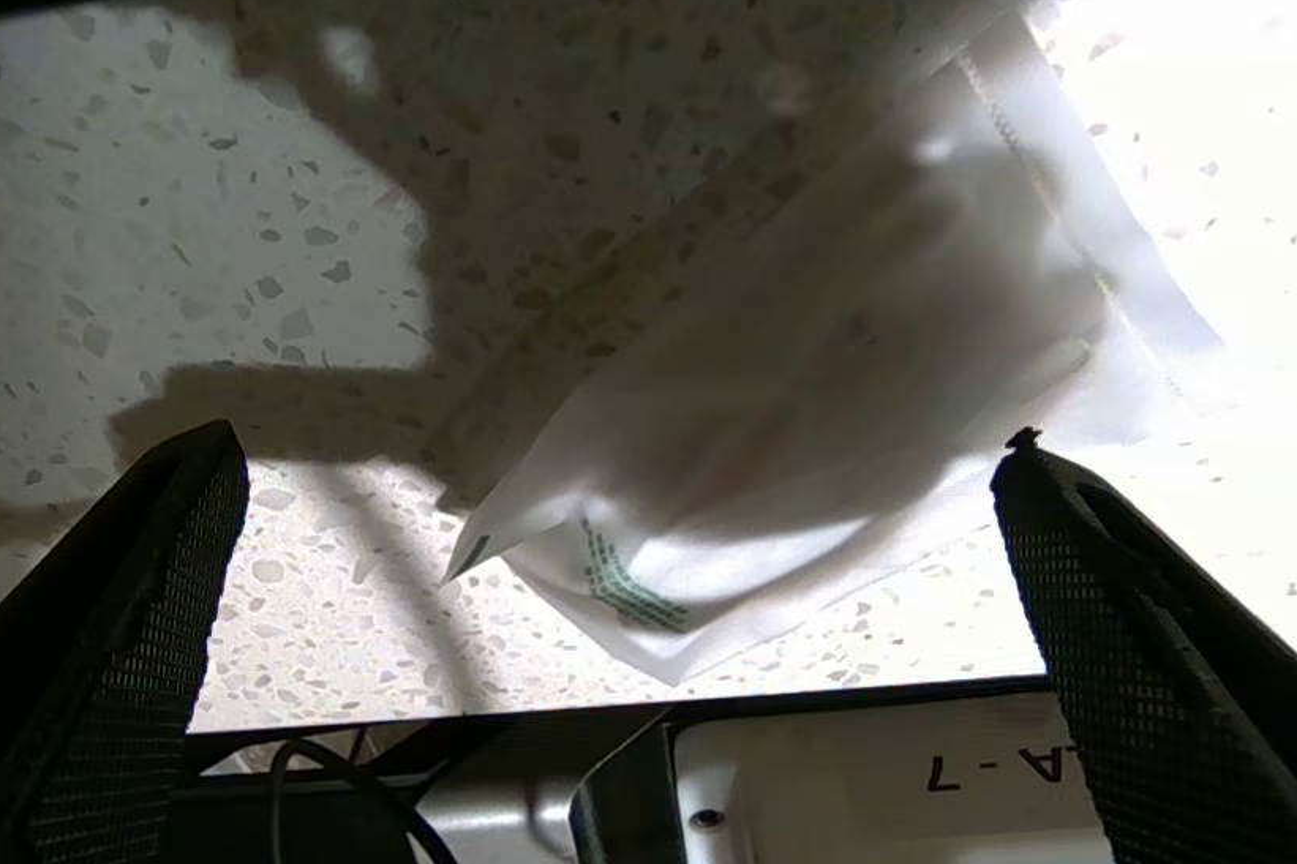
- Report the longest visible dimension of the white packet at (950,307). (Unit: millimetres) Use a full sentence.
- Lengthwise, the white packet at (950,307) comes in at around 97 mm.
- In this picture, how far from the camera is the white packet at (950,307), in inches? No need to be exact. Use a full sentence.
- The white packet at (950,307) appears at a camera distance of 5 in.
